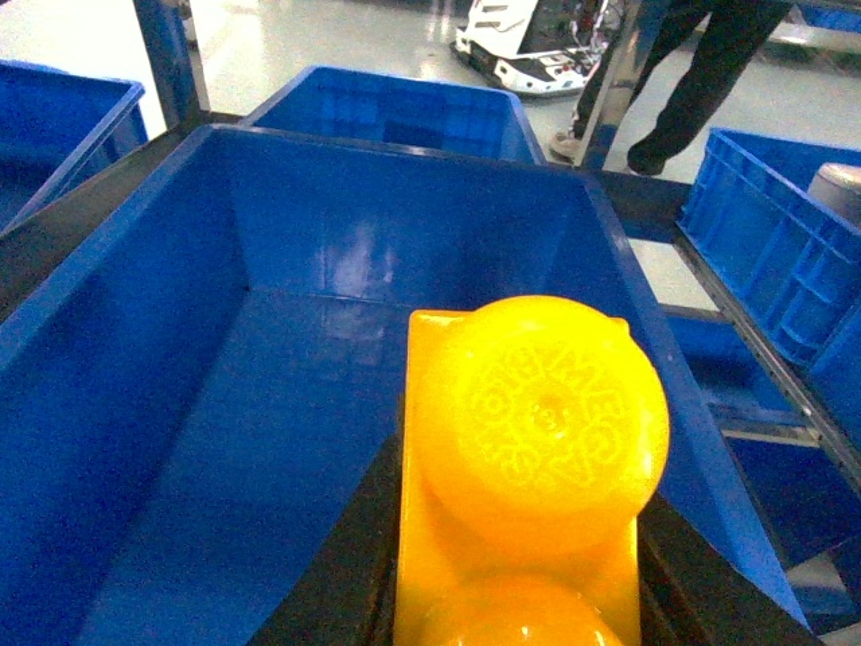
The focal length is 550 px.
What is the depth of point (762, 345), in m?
0.697
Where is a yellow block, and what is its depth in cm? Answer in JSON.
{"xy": [532, 444], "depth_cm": 6.3}
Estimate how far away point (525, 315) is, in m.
0.068
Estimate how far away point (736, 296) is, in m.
0.749
